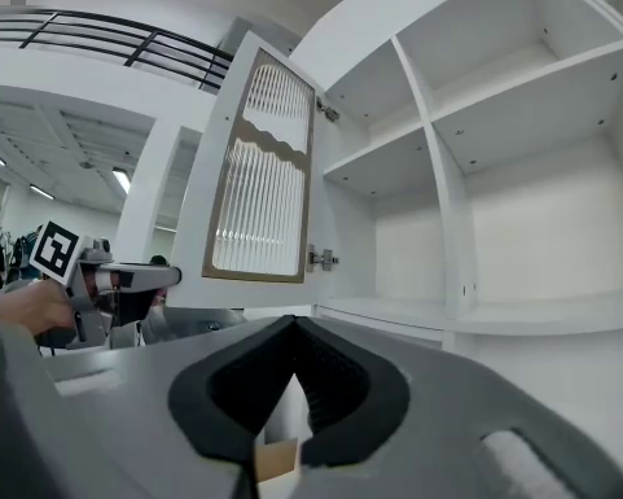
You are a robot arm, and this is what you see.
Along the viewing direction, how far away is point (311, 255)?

43.7 centimetres

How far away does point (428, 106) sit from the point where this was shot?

27.5 centimetres

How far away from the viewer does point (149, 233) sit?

108.1 centimetres

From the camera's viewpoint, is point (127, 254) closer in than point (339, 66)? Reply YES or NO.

NO

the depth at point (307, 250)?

43.2 centimetres

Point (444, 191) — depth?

24.6 centimetres

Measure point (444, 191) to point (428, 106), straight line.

17.6 centimetres

